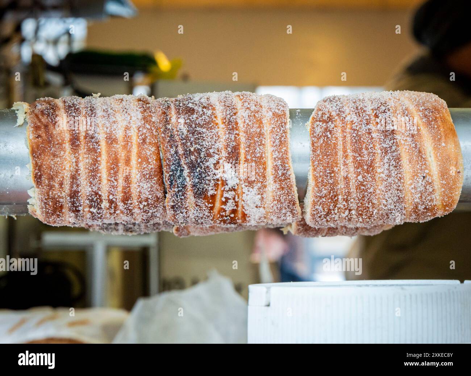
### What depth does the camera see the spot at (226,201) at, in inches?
17.8 inches

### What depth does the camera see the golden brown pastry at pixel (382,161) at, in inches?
17.8 inches

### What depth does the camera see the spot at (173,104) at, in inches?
17.9 inches

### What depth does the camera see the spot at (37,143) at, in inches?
17.6 inches

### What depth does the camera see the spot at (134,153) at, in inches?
17.8 inches

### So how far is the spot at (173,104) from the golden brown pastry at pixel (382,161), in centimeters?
14.8 centimeters

